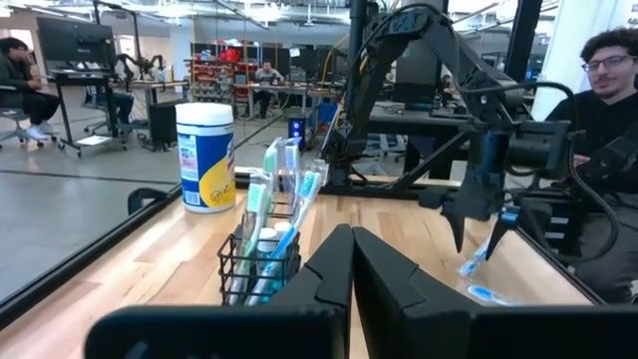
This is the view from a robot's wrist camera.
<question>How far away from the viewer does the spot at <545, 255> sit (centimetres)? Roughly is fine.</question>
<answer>It's roughly 46 centimetres from the lens.</answer>
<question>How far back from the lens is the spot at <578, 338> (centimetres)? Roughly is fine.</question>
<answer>Somewhere near 4 centimetres.</answer>
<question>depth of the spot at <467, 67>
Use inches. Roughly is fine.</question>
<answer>Somewhere near 17 inches.</answer>
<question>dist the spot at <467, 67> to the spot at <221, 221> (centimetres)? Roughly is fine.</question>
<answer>It comes to 43 centimetres.</answer>
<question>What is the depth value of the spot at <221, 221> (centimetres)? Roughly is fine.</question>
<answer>Its depth is about 52 centimetres.</answer>
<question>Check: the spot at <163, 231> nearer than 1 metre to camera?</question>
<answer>yes</answer>
